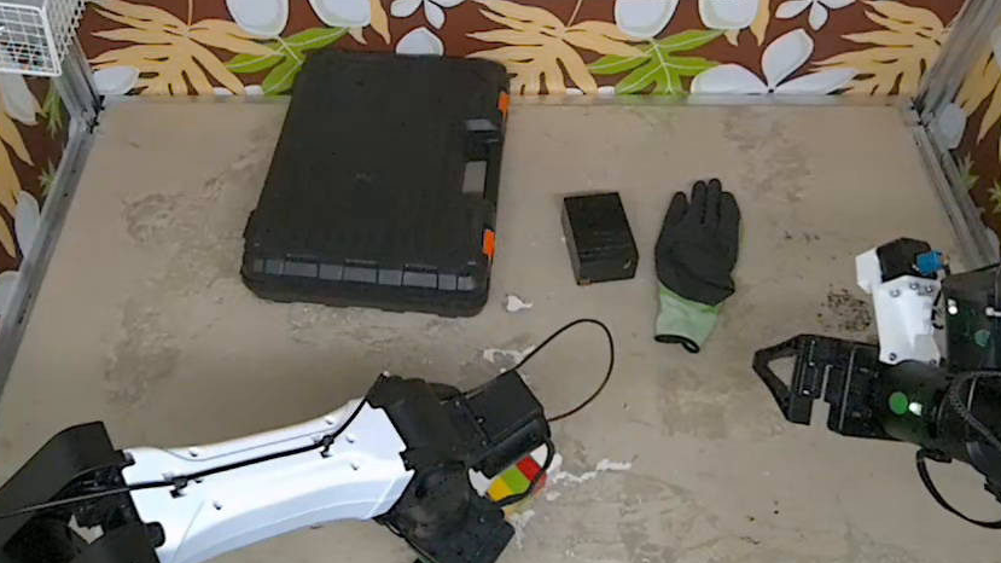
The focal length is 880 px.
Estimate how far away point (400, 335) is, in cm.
100.4
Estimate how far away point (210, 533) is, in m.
0.465
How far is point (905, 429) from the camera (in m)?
0.609
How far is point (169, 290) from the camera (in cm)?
103.8
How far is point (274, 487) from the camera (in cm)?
50.1
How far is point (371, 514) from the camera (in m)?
0.571
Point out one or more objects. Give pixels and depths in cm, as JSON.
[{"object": "black green work glove", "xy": [697, 249], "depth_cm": 105.9}, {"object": "small black battery box", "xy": [603, 250], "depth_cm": 101.3}]
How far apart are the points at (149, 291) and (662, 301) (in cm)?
59.5
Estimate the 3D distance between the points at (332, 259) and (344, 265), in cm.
1.5
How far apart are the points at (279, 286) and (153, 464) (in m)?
0.498
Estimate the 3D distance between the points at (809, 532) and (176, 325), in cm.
70.8
